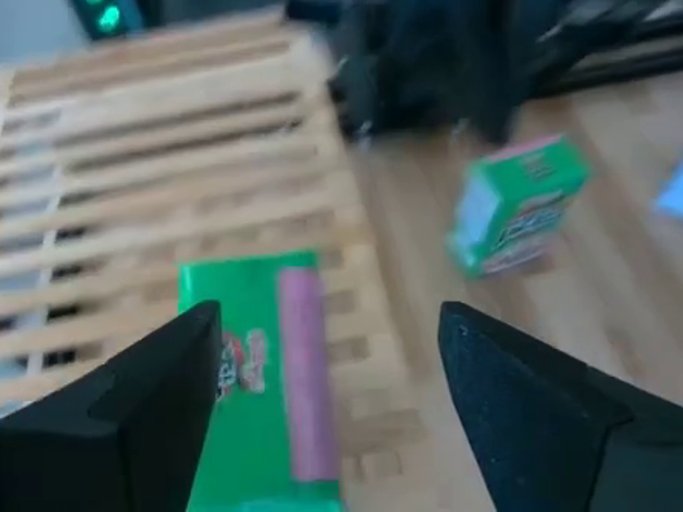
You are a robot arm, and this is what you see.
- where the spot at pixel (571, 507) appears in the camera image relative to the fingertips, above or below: Below.
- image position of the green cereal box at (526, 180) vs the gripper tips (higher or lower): Higher.
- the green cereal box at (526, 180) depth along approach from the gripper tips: 25.4 centimeters.
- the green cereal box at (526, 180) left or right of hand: Right.
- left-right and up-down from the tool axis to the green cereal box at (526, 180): 15.7 centimeters to the right / 2.7 centimeters down.
